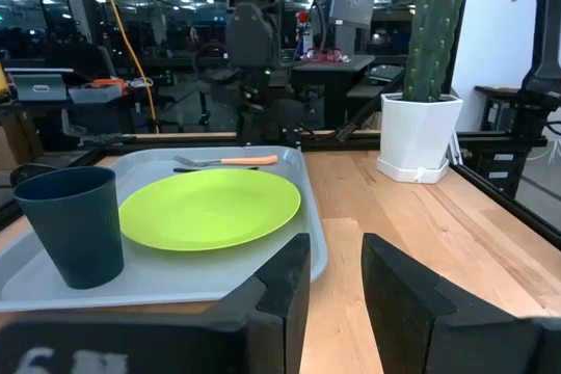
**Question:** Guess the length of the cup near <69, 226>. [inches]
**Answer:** 4.7 inches

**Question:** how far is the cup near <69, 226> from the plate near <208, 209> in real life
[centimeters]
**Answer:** 20.1 centimeters

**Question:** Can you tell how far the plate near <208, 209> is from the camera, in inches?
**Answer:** 19.1 inches

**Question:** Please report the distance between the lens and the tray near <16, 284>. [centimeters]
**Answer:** 33.9 centimeters

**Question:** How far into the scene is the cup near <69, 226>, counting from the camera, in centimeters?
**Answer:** 29.7 centimeters

